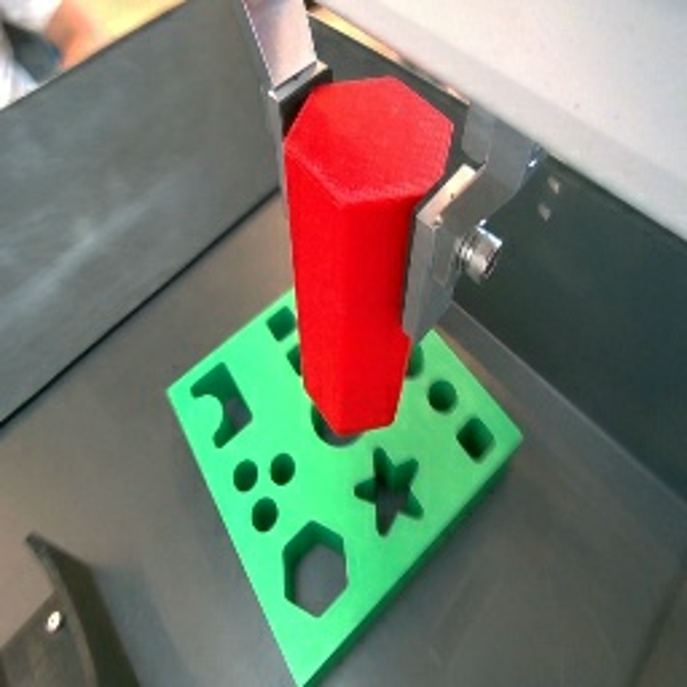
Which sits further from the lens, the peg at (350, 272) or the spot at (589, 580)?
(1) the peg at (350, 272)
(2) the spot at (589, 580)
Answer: 2
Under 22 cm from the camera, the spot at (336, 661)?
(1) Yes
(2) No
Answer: 2
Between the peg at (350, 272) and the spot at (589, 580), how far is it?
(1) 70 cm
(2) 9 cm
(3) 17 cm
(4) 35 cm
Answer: 4
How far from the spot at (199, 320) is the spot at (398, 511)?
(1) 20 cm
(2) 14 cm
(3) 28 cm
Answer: 3
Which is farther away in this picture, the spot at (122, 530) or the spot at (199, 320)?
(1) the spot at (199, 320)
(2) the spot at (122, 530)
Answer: 1
